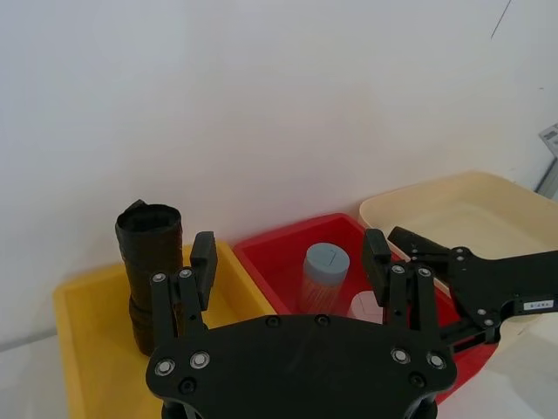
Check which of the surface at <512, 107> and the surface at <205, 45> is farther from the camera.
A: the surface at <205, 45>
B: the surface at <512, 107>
B
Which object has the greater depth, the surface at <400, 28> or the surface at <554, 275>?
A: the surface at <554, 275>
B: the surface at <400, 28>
B
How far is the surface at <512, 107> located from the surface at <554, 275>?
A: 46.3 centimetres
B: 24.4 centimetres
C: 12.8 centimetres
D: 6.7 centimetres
A
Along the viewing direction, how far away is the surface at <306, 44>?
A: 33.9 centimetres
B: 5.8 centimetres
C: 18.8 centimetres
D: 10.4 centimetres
A
